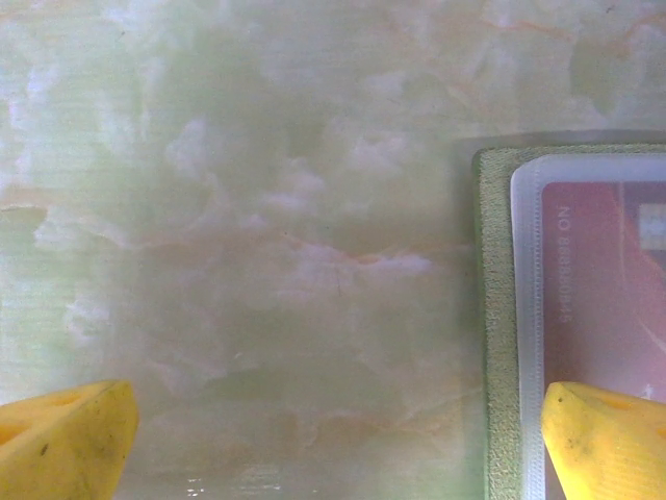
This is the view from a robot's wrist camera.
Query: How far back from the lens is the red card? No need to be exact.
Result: Around 10 cm.
